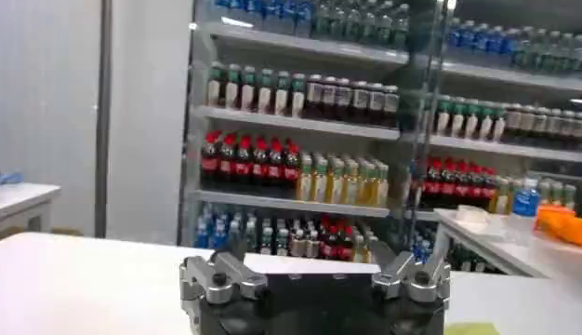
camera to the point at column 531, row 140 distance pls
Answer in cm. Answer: 151.6
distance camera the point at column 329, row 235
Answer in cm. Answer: 140.1
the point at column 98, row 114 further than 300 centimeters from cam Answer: No
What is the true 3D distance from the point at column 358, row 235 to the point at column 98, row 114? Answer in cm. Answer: 162.7
